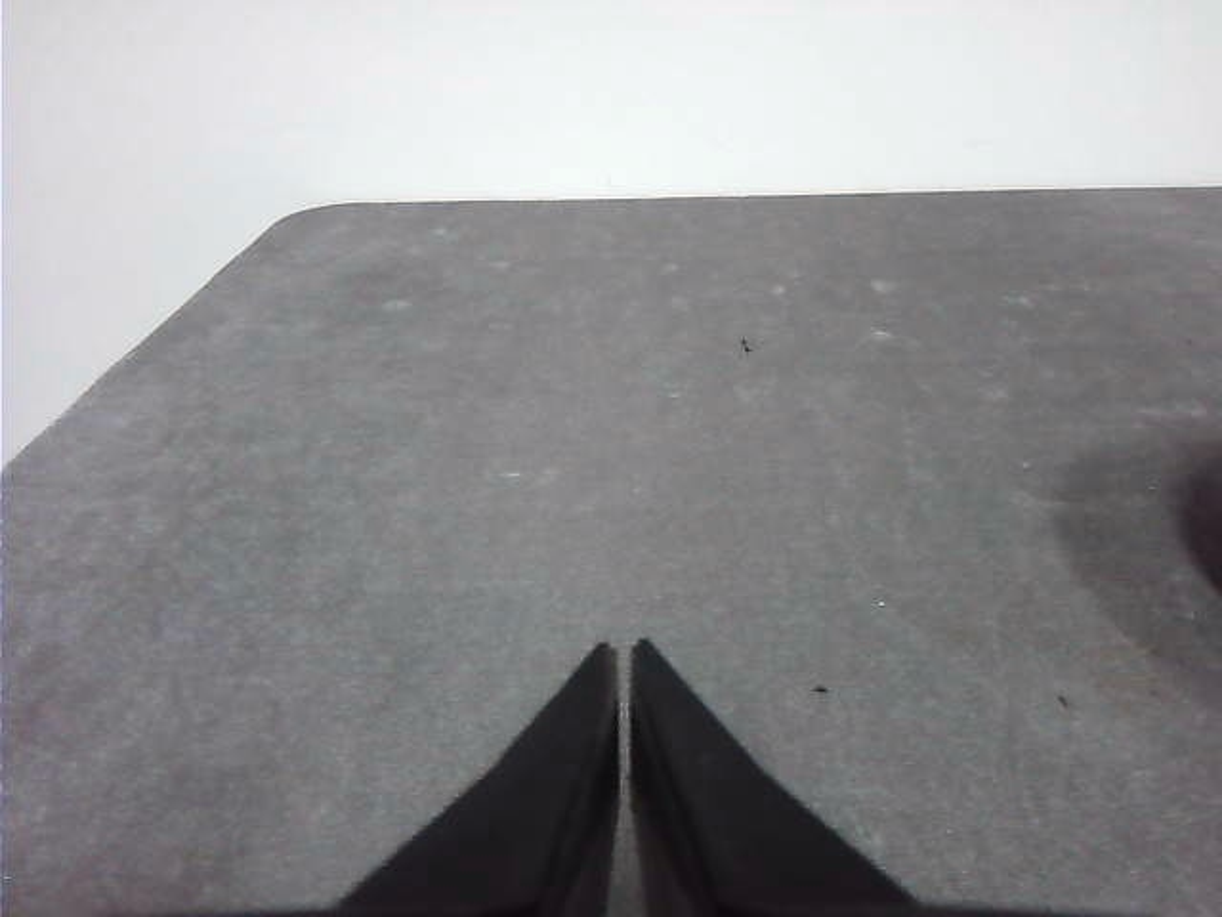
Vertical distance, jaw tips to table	116 millimetres
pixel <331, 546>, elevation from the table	0 millimetres
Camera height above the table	209 millimetres
